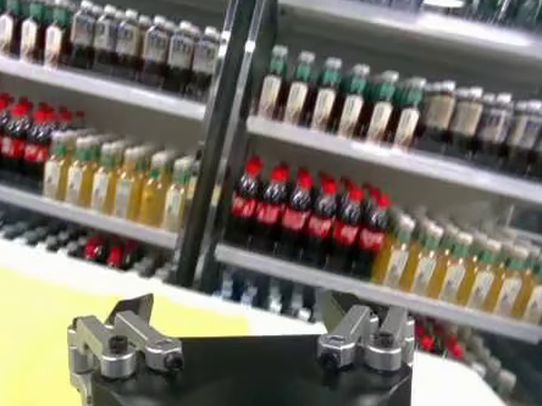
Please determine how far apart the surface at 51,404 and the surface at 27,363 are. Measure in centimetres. 4.6 centimetres
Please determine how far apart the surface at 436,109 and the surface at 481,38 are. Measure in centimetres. 16.3 centimetres
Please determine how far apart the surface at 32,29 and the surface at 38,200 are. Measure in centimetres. 45.0 centimetres
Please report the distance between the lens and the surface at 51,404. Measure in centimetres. 25.9 centimetres
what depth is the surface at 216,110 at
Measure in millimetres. 870 millimetres
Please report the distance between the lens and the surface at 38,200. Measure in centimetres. 87.1 centimetres
